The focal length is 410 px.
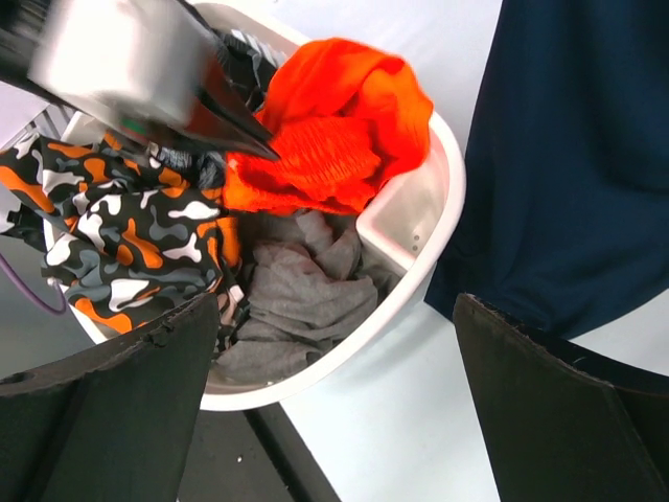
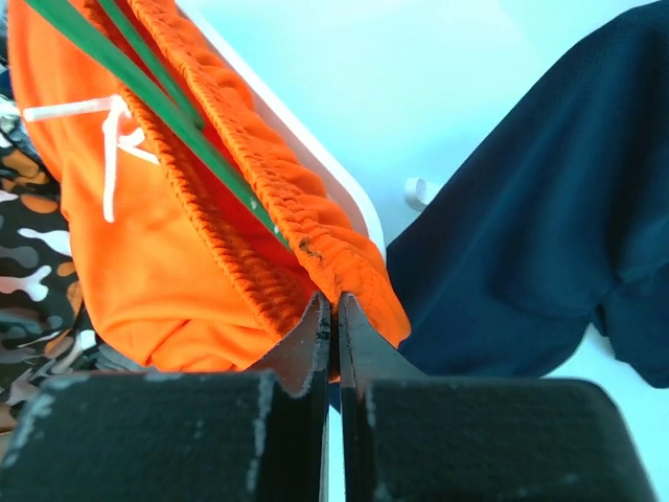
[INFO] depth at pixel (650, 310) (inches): 15.1
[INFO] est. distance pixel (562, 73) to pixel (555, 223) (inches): 4.1
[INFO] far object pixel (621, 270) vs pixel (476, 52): pixel (476, 52)
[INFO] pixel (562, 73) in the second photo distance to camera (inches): 5.7
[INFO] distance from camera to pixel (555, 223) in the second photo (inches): 8.9
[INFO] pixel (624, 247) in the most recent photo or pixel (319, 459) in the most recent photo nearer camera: pixel (319, 459) in the most recent photo
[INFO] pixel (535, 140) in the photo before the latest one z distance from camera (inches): 9.7
